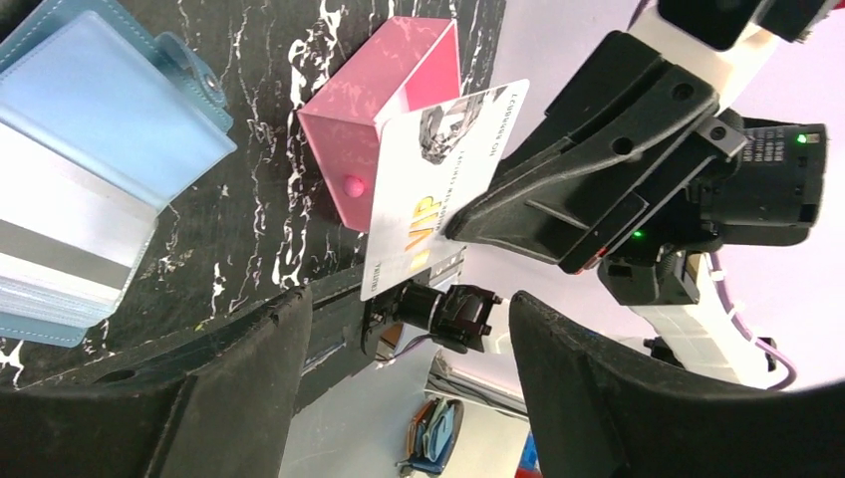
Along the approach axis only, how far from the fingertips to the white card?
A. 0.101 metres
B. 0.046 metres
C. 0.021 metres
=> C
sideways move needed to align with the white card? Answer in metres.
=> 0.011 metres to the right
